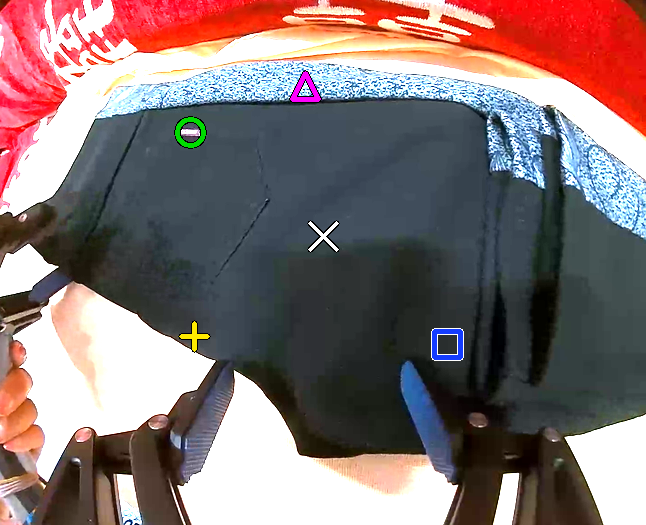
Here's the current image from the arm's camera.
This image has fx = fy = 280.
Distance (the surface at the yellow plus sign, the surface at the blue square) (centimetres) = 12.4
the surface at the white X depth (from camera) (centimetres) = 13.4
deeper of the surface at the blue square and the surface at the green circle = surface at the green circle
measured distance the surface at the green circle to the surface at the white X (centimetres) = 13.6
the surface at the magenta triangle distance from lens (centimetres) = 16.5
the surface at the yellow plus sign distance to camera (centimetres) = 13.8
